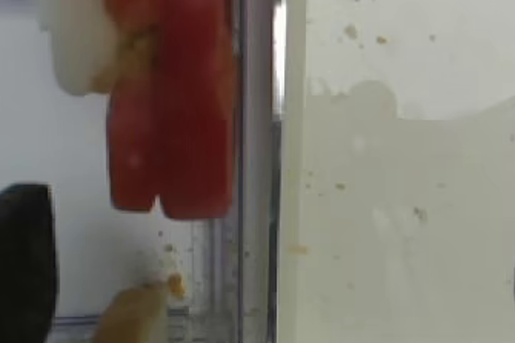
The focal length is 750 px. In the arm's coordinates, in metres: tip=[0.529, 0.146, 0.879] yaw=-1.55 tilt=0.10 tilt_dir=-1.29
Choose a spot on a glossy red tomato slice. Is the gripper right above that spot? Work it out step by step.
Glossy red tomato slice: at (132, 157)
Where the gripper would land: (250, 42)
Offset right in the picture ~ -0.028 m
Offset up in the picture ~ -0.006 m
Picture right, in the arm's axes = (cos(yaw), sin(yaw)) = (cos(-1.55), sin(-1.55)) = (0.021, -1.000)
Picture up, in the arm's axes = (-sin(yaw), cos(yaw)) = (1.000, 0.021)
Move = offset right * picture right + offset up * picture up = -0.028 * (0.021, -1.000) + (-0.006) * (1.000, 0.021) = (-0.007, 0.028) m
Goal = tip + move = (0.529, 0.146) + (-0.007, 0.028) = (0.522, 0.174) m
Length of the move = sqrt((-0.007)**2 + 0.028**2) = 0.029 m
Lined up (within 0.02 m)? 0.029 >= 0.02, so no
